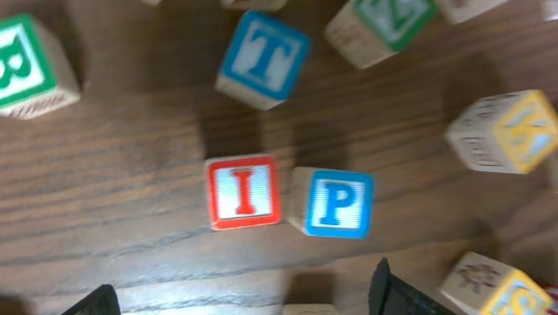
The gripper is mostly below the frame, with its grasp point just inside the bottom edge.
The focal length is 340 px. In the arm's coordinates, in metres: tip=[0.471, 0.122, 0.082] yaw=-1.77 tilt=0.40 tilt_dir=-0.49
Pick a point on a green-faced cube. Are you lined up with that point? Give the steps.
Green-faced cube: at (374, 27)
Going straight down, the gripper lands at: (219, 245)
Gap right in the picture ≈ 0.065 m
Gap up in the picture ≈ 0.102 m
Picture right, in the arm's axes = (cos(yaw), sin(yaw)) = (cos(-1.77), sin(-1.77)) = (-0.198, -0.980)
Picture up, in the arm's axes = (-sin(yaw), cos(yaw)) = (0.980, -0.198)
Move = gap right · picture right + gap up · picture up = 0.065 · (-0.198, -0.980) + 0.102 · (0.980, -0.198) = (0.087, -0.084) m
Goal = tip + move = (0.471, 0.122) + (0.087, -0.084) = (0.558, 0.038) m
Distance to move = √(0.087² + (-0.084)²) = 0.121 m
Lined up (within 0.02 m)? 0.121 ≥ 0.02, so no
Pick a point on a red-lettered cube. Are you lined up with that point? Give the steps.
Red-lettered cube: at (243, 183)
Going straight down, the gripper lands at: (219, 245)
Gap right in the picture ≈ 0.007 m
Gap up in the picture ≈ 0.034 m
Picture right, in the arm's axes = (cos(yaw), sin(yaw)) = (cos(-1.77), sin(-1.77)) = (-0.198, -0.980)
Picture up, in the arm's axes = (-sin(yaw), cos(yaw)) = (0.980, -0.198)
Move = gap right · picture right + gap up · picture up = 0.007 · (-0.198, -0.980) + 0.034 · (0.980, -0.198) = (0.032, -0.014) m
Goal = tip + move = (0.471, 0.122) + (0.032, -0.014) = (0.503, 0.108) m
Distance to move = √(0.032² + (-0.014)²) = 0.035 m
Lined up (within 0.02 m)? 0.035 ≥ 0.02, so no
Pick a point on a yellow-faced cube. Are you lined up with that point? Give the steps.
Yellow-faced cube: at (487, 287)
Going straight down, the gripper lands at: (219, 245)
Gap right in the picture ≈ 0.137 m
Gap up in the picture ≈ -0.020 m
Picture right, in the arm's axes = (cos(yaw), sin(yaw)) = (cos(-1.77), sin(-1.77)) = (-0.198, -0.980)
Picture up, in the arm's axes = (-sin(yaw), cos(yaw)) = (0.980, -0.198)
Move = gap right · picture right + gap up · picture up = 0.137 · (-0.198, -0.980) + (-0.020) · (0.980, -0.198) = (-0.047, -0.130) m
Goal = tip + move = (0.471, 0.122) + (-0.047, -0.130) = (0.424, -0.008) m
Distance to move = √((-0.047)² + (-0.130)²) = 0.138 m
Lined up (within 0.02 m)? 0.138 ≥ 0.02, so no
